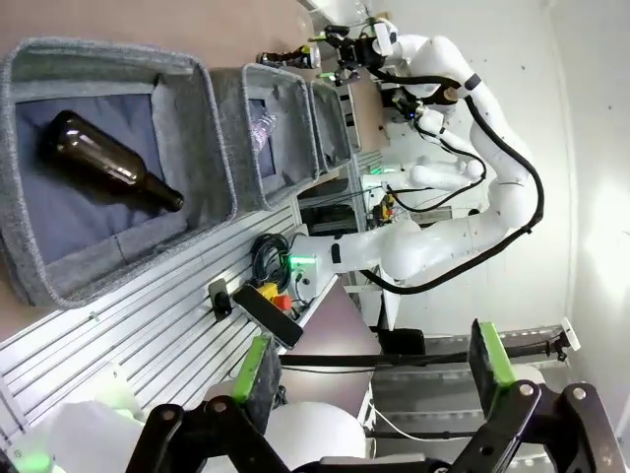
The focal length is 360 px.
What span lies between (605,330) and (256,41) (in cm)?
322.1

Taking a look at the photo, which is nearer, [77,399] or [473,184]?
[77,399]

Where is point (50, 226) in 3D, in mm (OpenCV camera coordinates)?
(-258, -15, 280)

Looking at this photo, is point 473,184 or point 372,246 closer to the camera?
point 372,246

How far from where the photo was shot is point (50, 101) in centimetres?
27.2

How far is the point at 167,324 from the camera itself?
1.959 ft

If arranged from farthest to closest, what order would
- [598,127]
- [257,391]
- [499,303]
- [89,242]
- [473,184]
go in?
[499,303] > [598,127] > [473,184] > [89,242] > [257,391]

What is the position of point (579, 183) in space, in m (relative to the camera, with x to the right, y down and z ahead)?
(2.485, -0.547, 2.678)

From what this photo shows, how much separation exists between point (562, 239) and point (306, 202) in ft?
8.783

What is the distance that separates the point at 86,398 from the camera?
40.3cm

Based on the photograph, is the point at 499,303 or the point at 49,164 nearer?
the point at 49,164

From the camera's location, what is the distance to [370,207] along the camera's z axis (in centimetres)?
213.5

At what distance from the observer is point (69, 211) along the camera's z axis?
0.997ft

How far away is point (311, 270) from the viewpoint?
3.385 ft

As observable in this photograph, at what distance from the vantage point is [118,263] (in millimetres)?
356

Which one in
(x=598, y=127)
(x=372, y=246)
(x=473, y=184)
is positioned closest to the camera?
(x=372, y=246)

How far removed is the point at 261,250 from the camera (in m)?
0.902

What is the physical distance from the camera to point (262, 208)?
50.5 centimetres

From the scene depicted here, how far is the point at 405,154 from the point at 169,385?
3244 mm

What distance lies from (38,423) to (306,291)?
0.824 meters

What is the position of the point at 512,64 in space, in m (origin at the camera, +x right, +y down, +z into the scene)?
(1.909, -1.717, 2.786)

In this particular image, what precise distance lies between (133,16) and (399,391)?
3.531 meters

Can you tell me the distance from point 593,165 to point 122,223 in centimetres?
334.2
